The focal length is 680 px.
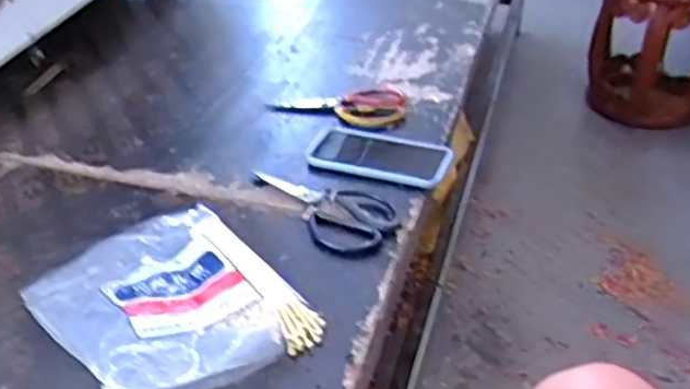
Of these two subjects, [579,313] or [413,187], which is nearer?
[413,187]

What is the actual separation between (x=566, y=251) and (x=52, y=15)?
108.0 centimetres

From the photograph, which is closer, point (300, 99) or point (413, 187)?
point (413, 187)

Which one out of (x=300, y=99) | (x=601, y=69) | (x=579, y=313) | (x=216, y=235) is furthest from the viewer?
(x=601, y=69)

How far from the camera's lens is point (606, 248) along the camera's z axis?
146.4 centimetres

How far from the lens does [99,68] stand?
1064 millimetres

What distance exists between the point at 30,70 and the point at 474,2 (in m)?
0.744

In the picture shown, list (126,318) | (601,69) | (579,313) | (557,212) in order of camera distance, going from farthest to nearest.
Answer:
(601,69) → (557,212) → (579,313) → (126,318)

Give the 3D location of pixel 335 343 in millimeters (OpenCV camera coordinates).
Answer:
(-8, 132, 603)

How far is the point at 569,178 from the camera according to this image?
5.449 ft

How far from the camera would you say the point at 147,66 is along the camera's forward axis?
1078 mm

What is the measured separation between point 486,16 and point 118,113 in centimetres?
63.0

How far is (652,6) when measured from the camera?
1585 mm

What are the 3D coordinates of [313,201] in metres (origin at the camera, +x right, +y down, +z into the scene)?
(-0.035, 0.008, 0.759)

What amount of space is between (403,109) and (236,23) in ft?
1.418

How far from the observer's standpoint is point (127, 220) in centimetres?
74.5

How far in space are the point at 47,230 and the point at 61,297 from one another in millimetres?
128

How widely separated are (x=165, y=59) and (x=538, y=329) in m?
0.831

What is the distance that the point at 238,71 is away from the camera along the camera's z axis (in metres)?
1.055

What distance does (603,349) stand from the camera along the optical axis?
4.139 feet

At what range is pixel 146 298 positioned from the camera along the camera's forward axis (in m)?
0.610

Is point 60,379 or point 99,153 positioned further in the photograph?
point 99,153

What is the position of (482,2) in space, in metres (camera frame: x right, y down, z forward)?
(0.237, -0.332, 1.192)
